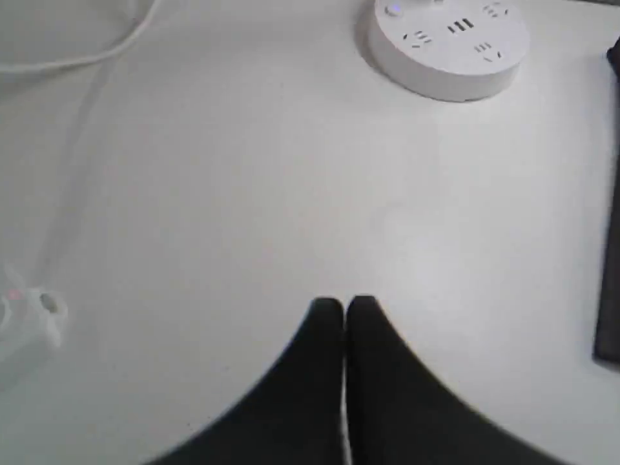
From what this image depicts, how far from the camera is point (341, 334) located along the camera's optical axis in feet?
0.328

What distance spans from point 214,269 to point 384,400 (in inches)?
12.55

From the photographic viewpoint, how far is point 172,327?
0.365 metres

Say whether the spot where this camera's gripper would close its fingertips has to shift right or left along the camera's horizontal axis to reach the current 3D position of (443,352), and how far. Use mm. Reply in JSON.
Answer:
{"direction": "right", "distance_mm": 77}

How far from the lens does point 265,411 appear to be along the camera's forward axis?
76mm

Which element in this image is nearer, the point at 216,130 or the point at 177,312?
the point at 177,312

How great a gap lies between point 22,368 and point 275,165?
0.687 feet

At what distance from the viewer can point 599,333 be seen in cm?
38.9

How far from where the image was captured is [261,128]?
0.459m

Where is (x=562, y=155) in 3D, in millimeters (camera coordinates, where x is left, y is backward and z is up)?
(-210, -475, 64)

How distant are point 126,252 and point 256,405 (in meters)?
0.331

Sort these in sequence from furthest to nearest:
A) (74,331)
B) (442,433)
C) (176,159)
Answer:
(176,159) → (74,331) → (442,433)

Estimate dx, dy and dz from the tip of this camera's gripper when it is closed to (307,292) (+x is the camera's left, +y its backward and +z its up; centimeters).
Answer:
(0.9, -26.3, -1.7)

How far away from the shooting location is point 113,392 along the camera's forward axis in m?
0.341

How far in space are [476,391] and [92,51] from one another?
39.3 centimetres

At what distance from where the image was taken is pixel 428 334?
0.379 meters

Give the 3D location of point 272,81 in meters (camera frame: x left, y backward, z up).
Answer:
(0.032, -0.487, 0.127)

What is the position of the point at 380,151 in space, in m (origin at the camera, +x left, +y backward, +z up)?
(-0.056, -0.458, 0.065)

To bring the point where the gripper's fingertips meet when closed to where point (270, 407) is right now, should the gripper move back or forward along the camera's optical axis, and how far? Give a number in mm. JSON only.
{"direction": "back", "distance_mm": 46}

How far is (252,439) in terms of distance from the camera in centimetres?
6.8

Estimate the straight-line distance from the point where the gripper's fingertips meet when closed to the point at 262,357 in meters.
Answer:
0.246

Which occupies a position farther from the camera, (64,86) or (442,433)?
(64,86)

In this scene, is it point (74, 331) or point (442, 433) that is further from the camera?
point (74, 331)

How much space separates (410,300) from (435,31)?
9.84 inches

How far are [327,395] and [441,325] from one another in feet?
1.042

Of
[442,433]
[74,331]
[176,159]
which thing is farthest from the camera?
[176,159]

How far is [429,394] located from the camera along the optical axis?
79 millimetres
